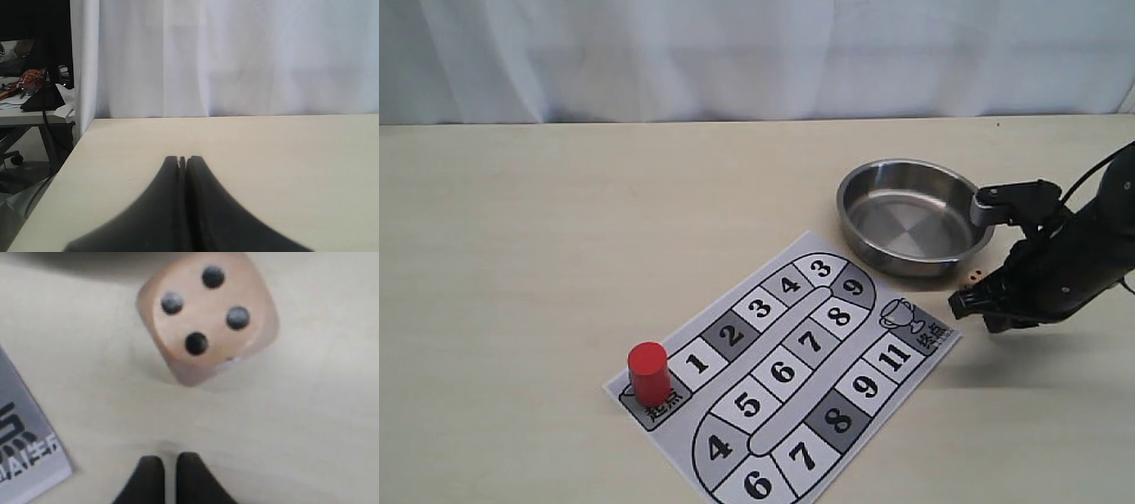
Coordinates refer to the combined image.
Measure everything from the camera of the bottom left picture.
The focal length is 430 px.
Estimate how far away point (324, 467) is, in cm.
13.4
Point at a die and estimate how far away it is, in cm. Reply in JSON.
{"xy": [210, 311], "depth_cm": 10.3}
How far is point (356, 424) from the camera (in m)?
0.132
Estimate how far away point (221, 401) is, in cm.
13.4
